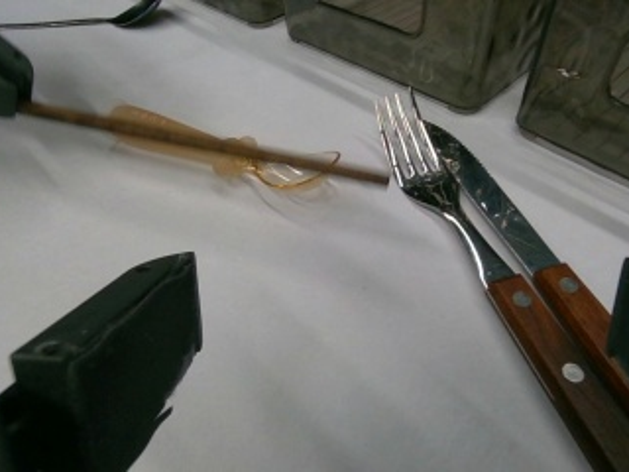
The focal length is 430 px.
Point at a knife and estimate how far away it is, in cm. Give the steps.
Position in the image: (580, 311)
Edge pixels: (550, 304), (582, 281)
Apparent size = √((582 - 550)² + (304 - 281)²) = 39 px
Actual size ≈ 1.3 cm
Depth = focal length × actual size / apparent size = 430 × 1.3 / 39 = 14.3 cm
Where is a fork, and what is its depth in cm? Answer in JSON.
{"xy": [616, 447], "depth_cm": 10.9}
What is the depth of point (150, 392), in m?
0.07
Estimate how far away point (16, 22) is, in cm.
32.8
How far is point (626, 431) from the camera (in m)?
0.11
